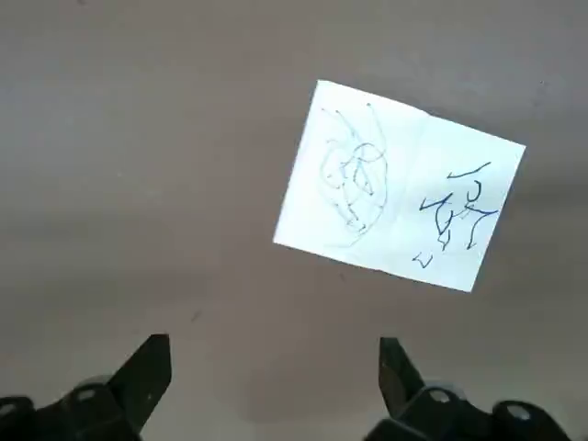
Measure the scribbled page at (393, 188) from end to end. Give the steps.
Physical size ≈ 27.8 cm
Endpoints: (295, 160), (497, 219)
Size in the image = √((497 − 295)² + (219 − 160)²) = 210 px
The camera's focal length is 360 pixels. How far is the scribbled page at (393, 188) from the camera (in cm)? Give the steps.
Depth = focal length × physical size / size in the image = 360 × 27.8 / 210 = 47.7 cm
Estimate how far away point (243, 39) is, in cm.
41.6
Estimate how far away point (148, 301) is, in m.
0.475
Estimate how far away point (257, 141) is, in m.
0.439
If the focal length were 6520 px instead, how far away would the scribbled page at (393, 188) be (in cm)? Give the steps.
Depth = focal length × physical size / size in the image = 6520 × 27.8 / 210 = 863.1 cm
